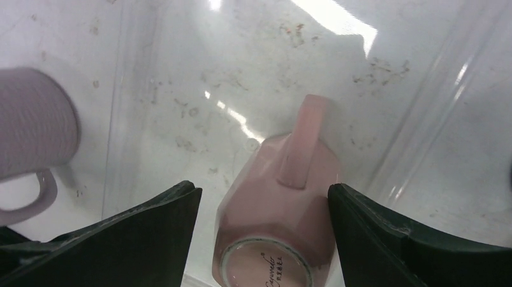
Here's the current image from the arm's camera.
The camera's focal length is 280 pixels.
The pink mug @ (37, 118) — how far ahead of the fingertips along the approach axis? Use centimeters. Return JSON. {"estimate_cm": 9.3}
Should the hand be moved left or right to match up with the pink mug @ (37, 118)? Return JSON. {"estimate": "left"}
